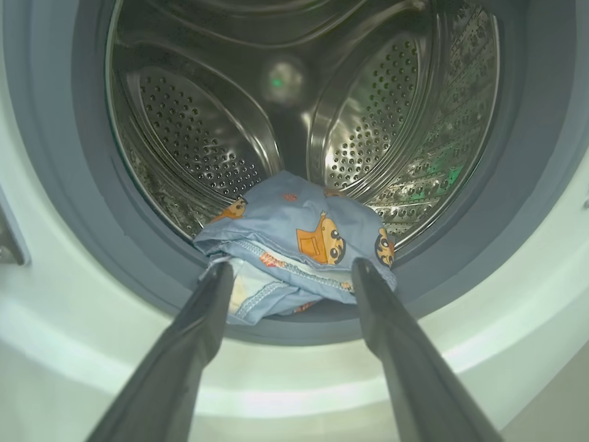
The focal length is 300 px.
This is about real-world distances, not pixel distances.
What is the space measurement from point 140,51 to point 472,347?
541 millimetres

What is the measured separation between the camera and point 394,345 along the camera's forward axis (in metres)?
0.071

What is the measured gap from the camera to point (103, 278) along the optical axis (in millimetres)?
191

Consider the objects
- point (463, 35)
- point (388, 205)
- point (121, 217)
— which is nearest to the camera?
point (121, 217)

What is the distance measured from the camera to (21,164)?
0.479 ft

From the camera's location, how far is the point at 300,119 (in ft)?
1.643

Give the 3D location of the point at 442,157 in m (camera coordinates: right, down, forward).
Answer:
(0.230, -0.099, 0.462)

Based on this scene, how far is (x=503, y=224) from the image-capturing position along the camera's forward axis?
22.3 centimetres

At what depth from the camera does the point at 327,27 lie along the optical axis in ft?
1.369

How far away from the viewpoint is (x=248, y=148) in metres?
0.534

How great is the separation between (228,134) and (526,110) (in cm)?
42.3

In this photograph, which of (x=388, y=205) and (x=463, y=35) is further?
(x=388, y=205)

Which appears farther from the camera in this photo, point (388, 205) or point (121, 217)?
point (388, 205)

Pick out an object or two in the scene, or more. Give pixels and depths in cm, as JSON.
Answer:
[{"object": "clothes", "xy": [300, 245], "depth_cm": 25.2}, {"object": "washing machine", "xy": [61, 344], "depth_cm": 20.9}]

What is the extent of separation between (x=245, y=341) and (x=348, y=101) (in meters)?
0.413

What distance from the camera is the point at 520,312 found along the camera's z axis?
0.872 ft

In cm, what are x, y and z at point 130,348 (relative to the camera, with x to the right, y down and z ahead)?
(-12.1, 9.5, 22.7)

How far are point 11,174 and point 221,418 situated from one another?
0.242 metres
